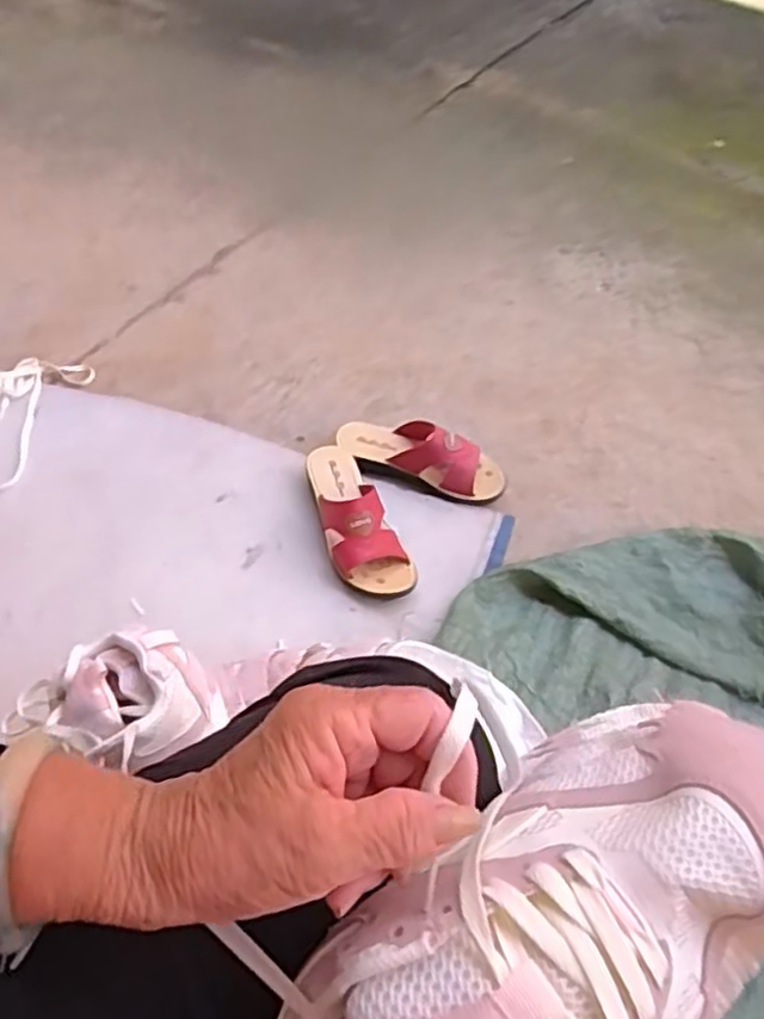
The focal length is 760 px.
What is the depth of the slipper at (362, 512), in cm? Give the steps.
Opposite edges: (315, 449), (390, 598)
Actual size across the line of sight ≈ 20.6 cm
Size in the image = √((390 - 315)² + (598 - 449)²) = 167 px
Distance from the camera = focal length × actual size / size in the image = 760 × 20.6 / 167 = 93.7 cm
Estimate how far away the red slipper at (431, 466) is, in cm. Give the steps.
Opposite edges: (341, 426), (505, 489)
Actual size across the line of sight ≈ 23.2 cm
Size in the image = √((505 - 341)² + (489 - 426)²) = 176 px
Distance from the camera = focal length × actual size / size in the image = 760 × 23.2 / 176 = 100.2 cm
